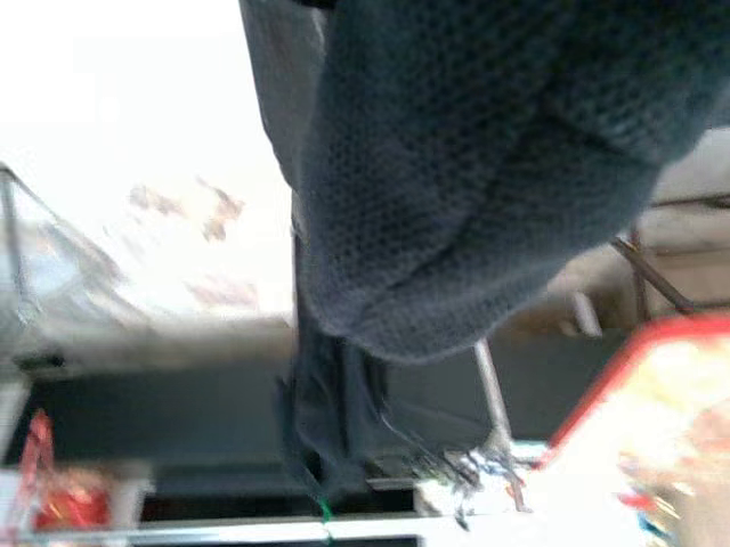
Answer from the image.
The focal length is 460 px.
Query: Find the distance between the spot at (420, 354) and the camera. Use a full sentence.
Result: Looking through the camera, the spot at (420, 354) is about 9.8 cm away.
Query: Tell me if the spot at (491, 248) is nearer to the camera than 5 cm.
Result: No
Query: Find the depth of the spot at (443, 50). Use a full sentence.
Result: The range from the camera to the spot at (443, 50) is 6.2 cm.
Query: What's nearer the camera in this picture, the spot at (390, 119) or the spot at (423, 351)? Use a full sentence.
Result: Of the spot at (390, 119) and the spot at (423, 351), the shallower in depth is the spot at (390, 119).
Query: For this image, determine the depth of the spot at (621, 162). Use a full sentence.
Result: From the viewpoint of this photo, the spot at (621, 162) is 6.4 cm away.
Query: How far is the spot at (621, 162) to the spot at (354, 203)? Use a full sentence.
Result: Between the spot at (621, 162) and the spot at (354, 203), the distance is 4.1 cm.
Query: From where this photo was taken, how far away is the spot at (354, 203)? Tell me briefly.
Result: The camera depth at the spot at (354, 203) is 8.0 cm.
